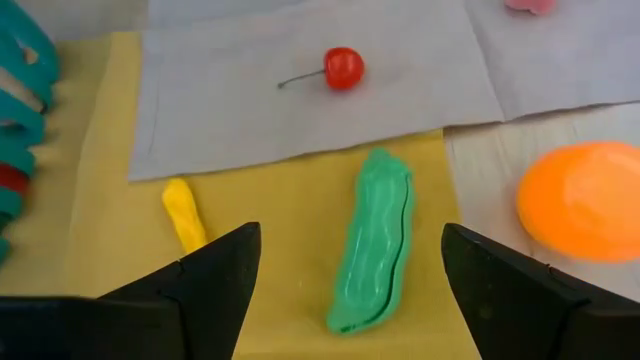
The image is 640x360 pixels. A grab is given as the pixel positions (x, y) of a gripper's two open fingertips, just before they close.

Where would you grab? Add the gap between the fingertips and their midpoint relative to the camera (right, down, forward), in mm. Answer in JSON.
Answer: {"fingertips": [[157, 228], [215, 199]], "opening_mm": 37, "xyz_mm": [-78, 17, 184]}

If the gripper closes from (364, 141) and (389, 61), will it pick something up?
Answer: No

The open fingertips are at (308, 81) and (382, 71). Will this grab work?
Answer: Yes

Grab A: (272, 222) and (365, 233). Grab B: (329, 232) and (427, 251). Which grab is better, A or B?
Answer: B

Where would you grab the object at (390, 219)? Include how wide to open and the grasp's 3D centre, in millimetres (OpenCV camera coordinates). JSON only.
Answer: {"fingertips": [[327, 230], [429, 252]], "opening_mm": 52, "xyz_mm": [27, 29, 162]}

